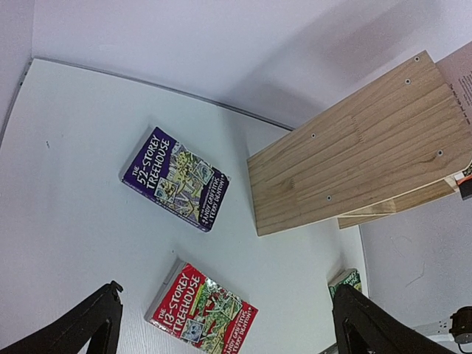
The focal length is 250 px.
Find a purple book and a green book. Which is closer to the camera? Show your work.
Purple book: pixel (171, 176), depth ≈ 47.3 cm
Green book: pixel (349, 276), depth ≈ 68.9 cm
Depths: 47.3 < 68.9
Closer to the camera: purple book
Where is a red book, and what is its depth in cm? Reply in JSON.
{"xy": [194, 309], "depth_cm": 40.2}
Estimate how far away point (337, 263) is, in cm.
72.7
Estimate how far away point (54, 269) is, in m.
0.305
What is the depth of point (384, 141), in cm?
35.9
